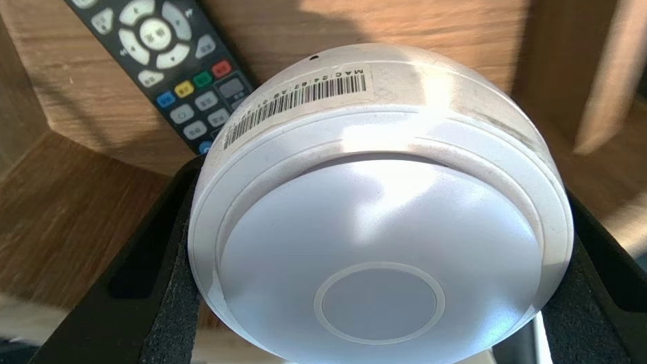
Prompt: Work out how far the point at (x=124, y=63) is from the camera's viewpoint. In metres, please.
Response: 0.205

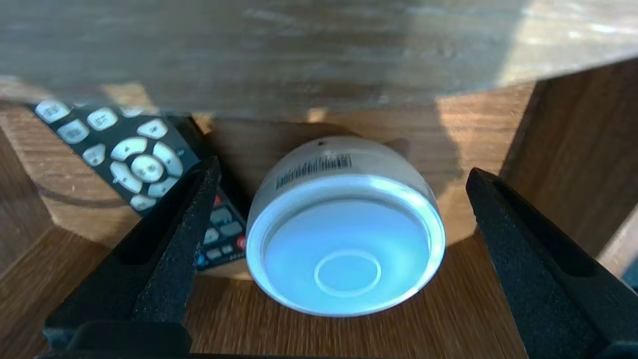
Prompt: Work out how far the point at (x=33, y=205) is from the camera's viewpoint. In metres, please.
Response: 0.172

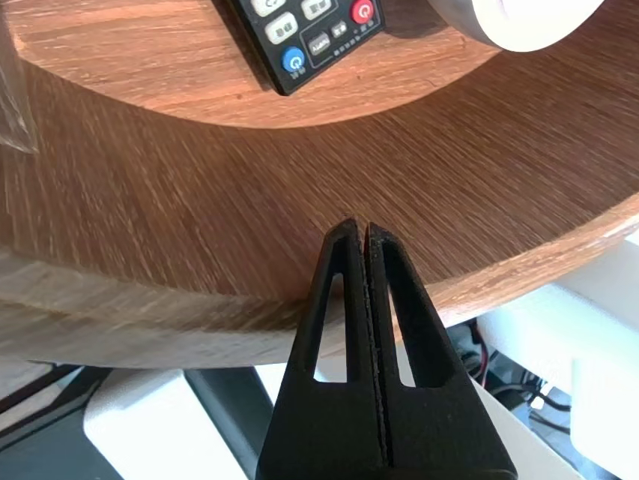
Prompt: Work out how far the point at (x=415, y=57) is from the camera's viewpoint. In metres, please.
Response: 0.217

